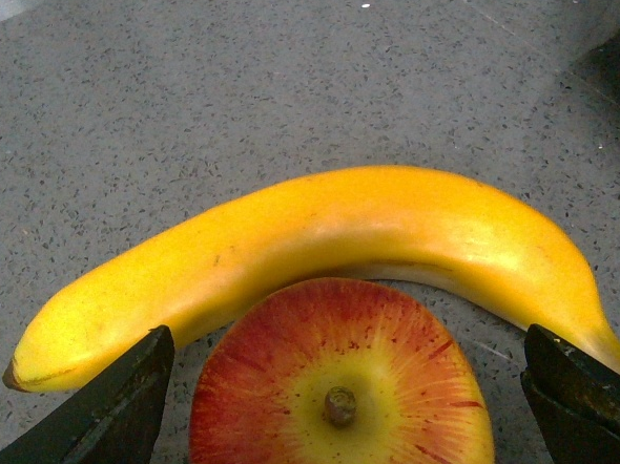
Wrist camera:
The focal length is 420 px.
- Need depth of the spot at (17,368) from the camera.
(a) 120 mm (b) 250 mm
- (a)
- please estimate depth for the spot at (521,101)
(a) 296 mm (b) 195 mm
- (b)
- If I'm looking through this camera, how far away is the spot at (537,215)?
(a) 131 mm (b) 61 mm
- (a)
- How much distance lies between the spot at (309,153) and the spot at (521,101), point to point?
(a) 51 mm (b) 202 mm (c) 101 mm (d) 26 mm
- (c)
- Can you tell how far the spot at (309,153) is from the camera?
(a) 856 mm (b) 184 mm (c) 1845 mm (d) 397 mm
- (b)
